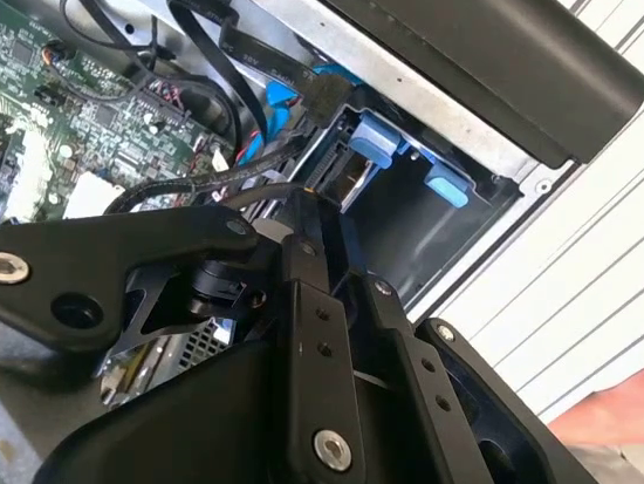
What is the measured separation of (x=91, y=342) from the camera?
0.218ft

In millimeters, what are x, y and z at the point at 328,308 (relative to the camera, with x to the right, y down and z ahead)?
(1, 14, 99)

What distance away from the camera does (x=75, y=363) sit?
0.07 metres

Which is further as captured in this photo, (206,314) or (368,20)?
(368,20)

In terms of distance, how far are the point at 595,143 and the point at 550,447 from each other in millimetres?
98

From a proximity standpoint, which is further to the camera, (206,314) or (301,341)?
(206,314)

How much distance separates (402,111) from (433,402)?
107 millimetres

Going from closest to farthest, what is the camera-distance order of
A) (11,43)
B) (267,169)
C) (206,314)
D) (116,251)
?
(116,251) → (206,314) → (267,169) → (11,43)

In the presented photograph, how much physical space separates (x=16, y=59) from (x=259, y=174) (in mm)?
211

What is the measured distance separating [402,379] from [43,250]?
70mm

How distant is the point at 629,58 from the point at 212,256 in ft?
0.98

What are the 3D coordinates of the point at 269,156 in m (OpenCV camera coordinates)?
(-0.022, -0.036, 0.194)

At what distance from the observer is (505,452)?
0.10m

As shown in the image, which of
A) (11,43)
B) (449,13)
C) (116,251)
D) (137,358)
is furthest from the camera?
(137,358)

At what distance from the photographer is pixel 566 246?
1.145 ft

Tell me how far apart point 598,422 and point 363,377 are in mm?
574

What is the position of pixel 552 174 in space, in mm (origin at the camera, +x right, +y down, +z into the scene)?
(76, -22, 155)

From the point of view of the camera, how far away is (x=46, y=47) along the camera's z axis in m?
0.27

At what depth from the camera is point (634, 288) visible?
36.5cm

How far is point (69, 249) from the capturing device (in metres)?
0.08

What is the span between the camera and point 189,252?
0.10 meters

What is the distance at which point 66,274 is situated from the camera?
0.241ft

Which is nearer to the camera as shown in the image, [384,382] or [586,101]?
[384,382]
